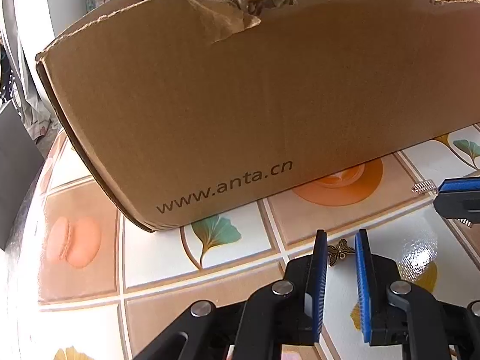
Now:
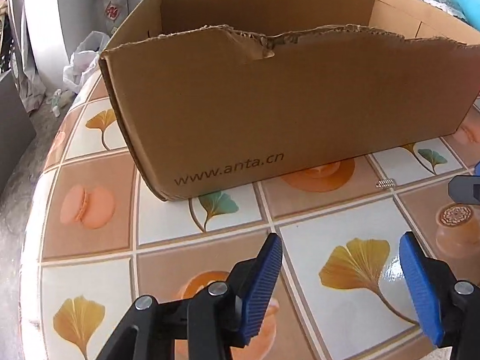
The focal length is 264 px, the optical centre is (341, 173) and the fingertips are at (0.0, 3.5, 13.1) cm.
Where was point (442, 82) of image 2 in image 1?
[478, 58]
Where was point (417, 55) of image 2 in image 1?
[451, 21]
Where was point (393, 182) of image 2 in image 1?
[432, 184]
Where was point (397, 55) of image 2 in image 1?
[428, 21]
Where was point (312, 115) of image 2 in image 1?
[325, 107]
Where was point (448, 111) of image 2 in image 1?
out of view
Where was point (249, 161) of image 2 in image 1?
[248, 174]
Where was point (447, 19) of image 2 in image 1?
out of view
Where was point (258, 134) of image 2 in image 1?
[254, 139]
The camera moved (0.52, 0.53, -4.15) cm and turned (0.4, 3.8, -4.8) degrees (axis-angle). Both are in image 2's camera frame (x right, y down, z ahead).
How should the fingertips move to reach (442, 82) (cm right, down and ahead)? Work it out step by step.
Same point in image 1: (478, 58)
Lens distortion: too large to triangulate
Depth by eye: about 19.5 cm
Right of the camera: about 8.2 cm
Down from the camera: about -7.4 cm
Offset = (right, down, depth) - fingertips = (8.2, -7.4, 19.5) - (0.0, 3.5, 13.1) = (8.2, -10.9, 6.4) cm
Would closing now pinch that exact spot? no
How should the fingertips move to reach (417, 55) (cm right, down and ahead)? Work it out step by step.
Same point in image 1: (451, 21)
Lens distortion: too large to triangulate
Depth by eye: about 15.8 cm
Right of the camera: about 5.1 cm
Down from the camera: about -7.9 cm
Offset = (right, down, depth) - fingertips = (5.1, -7.9, 15.8) - (0.0, 3.5, 13.1) = (5.1, -11.4, 2.7) cm
Would closing now pinch that exact spot? no
